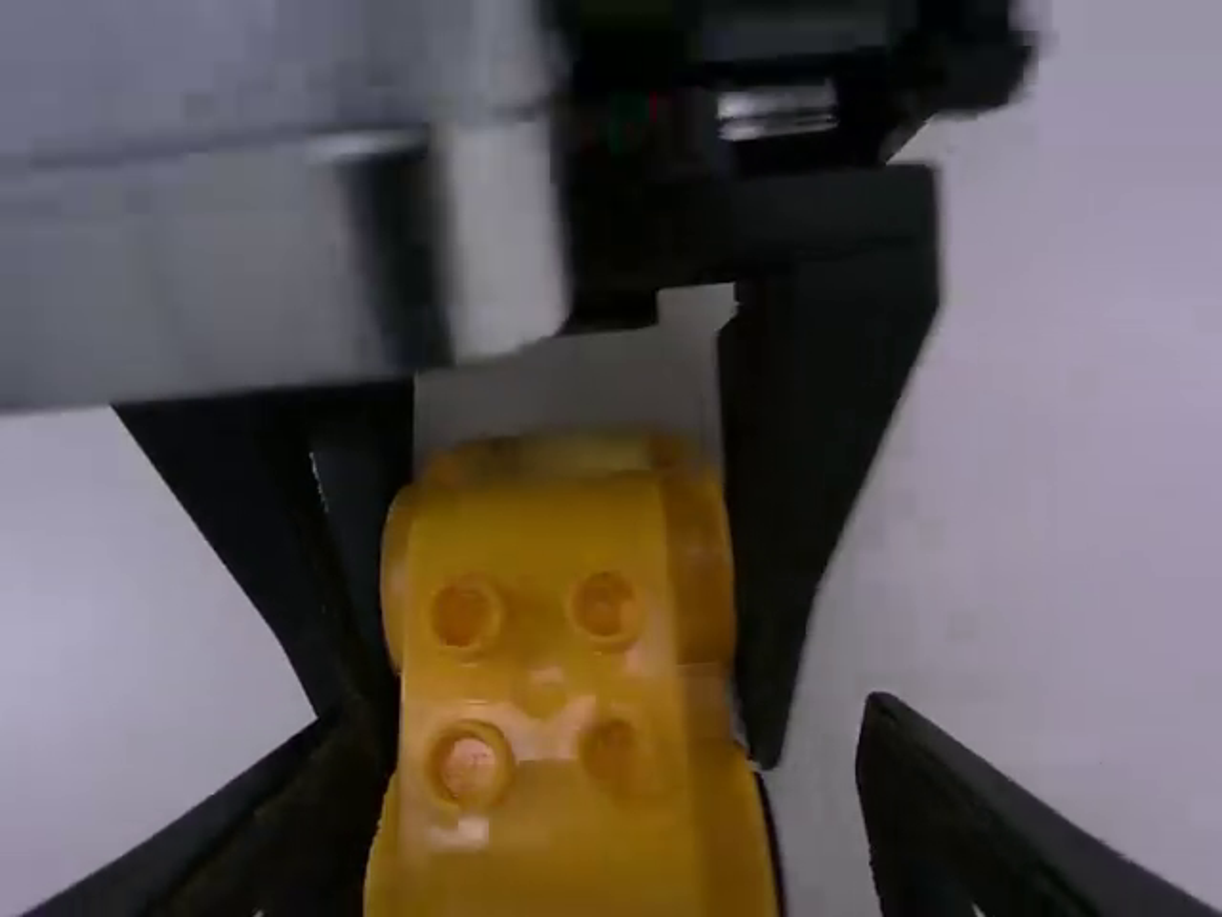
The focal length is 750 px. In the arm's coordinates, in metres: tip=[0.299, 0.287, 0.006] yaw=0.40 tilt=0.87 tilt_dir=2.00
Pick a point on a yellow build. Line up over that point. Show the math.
Yellow build: at (552, 669)
Going straight down, the gripper lands at: (618, 742)
Offset right in the image: about -0.008 m
Offset up in the image: about 0.008 m
Image right, in the arm's axes = (cos(yaw), sin(yaw)) = (cos(0.40), sin(0.40)) = (0.921, 0.389)
Image up, in the arm's axes = (-sin(yaw), cos(yaw)) = (-0.389, 0.921)
Move = offset right * image right + offset up * image up = -0.008 * (0.921, 0.389) + 0.008 * (-0.389, 0.921) = (-0.010, 0.004) m
Target = tip + move = (0.299, 0.287) + (-0.010, 0.004) = (0.289, 0.291) m
Length of the move = sqrt((-0.010)^2 + 0.004^2) = 0.011 m
Lined up before the move (within 0.02 m)? 0.011 < 0.02, so yes
